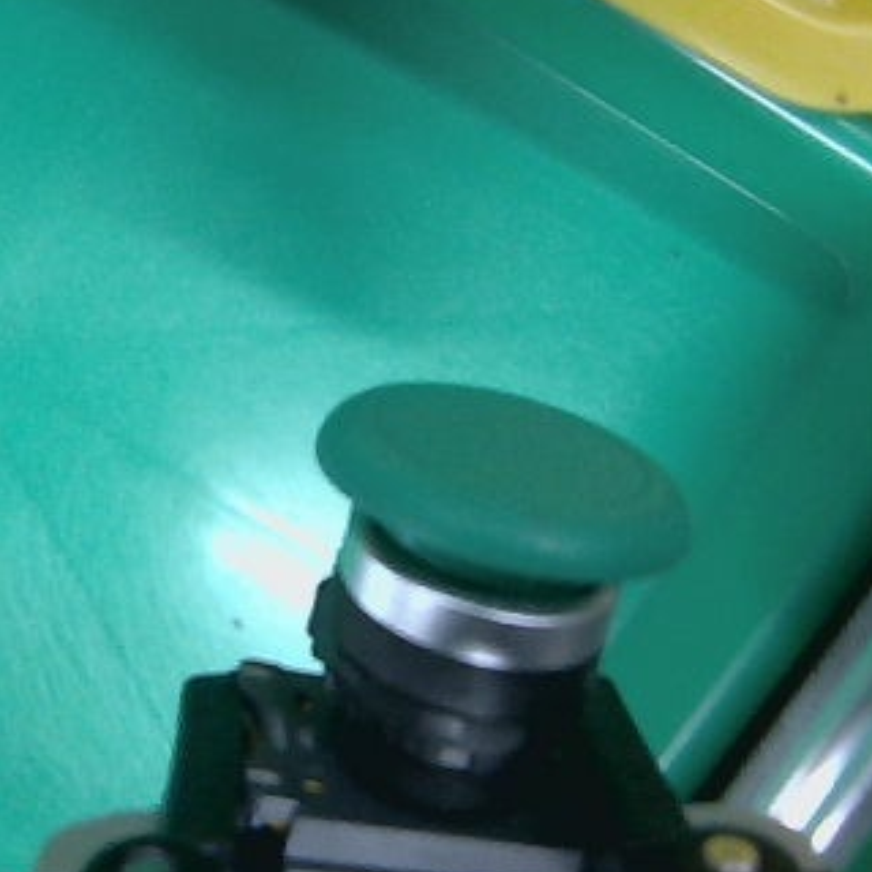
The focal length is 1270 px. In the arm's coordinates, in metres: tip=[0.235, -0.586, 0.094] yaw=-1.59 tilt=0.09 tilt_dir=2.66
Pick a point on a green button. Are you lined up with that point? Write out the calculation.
Green button: pixel (508, 480)
Going straight down, the gripper lands at: (398, 753)
Gap right in the image ≈ 0.012 m
Gap up in the image ≈ 0.040 m
Image right, in the arm's axes = (cos(yaw), sin(yaw)) = (cos(-1.59), sin(-1.59)) = (-0.019, -1.000)
Image up, in the arm's axes = (-sin(yaw), cos(yaw)) = (1.000, -0.019)
Move = gap right × image right + gap up × image up = 0.012 × (-0.019, -1.000) + 0.040 × (1.000, -0.019) = (0.040, -0.013) m
New position = tip + move = (0.235, -0.586) + (0.040, -0.013) = (0.275, -0.599) m
Length of the move = √(0.040² + (-0.013)²) = 0.042 m
Lined up (within 0.02 m)? 0.042 ≥ 0.02, so no
